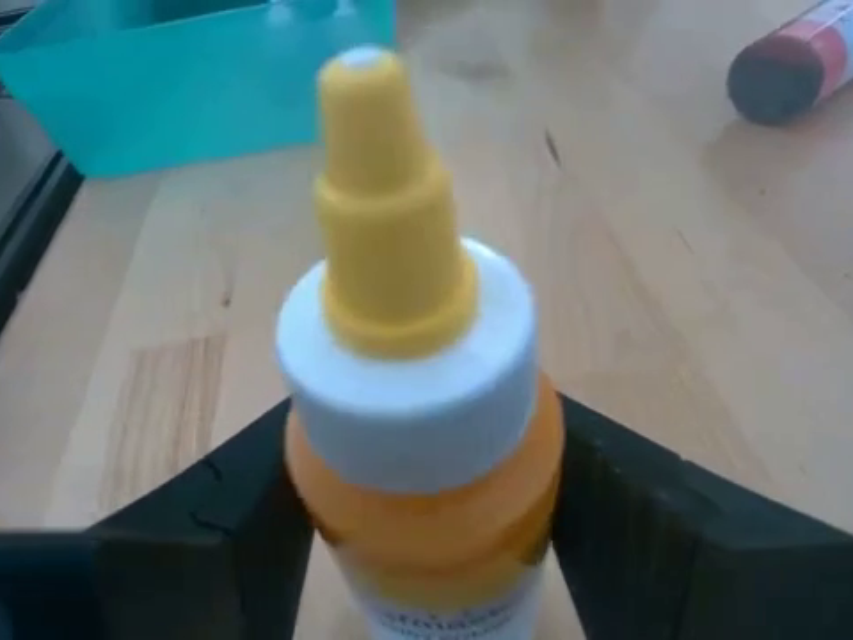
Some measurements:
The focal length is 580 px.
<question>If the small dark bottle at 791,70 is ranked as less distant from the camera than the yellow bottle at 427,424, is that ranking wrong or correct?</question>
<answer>wrong</answer>
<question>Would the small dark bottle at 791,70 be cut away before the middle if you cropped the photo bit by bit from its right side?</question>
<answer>yes</answer>
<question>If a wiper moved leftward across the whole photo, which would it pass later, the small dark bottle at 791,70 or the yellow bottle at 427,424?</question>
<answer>the yellow bottle</answer>
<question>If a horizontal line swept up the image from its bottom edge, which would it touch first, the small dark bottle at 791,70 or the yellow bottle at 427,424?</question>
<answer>the yellow bottle</answer>
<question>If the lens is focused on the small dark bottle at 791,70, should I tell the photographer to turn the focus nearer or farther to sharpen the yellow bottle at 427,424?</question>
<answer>nearer</answer>
